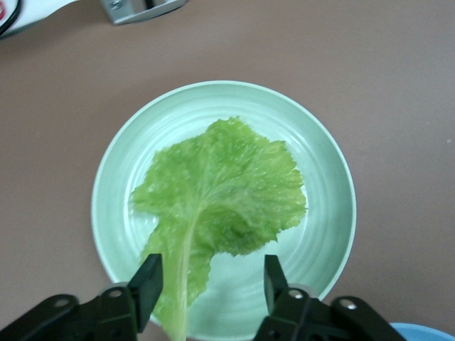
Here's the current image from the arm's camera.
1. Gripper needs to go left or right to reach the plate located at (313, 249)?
right
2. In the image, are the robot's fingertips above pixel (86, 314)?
yes
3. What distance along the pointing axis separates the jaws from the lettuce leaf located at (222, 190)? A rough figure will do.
2 inches
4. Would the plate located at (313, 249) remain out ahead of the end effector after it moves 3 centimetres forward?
yes
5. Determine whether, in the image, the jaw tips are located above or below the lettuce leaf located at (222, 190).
below
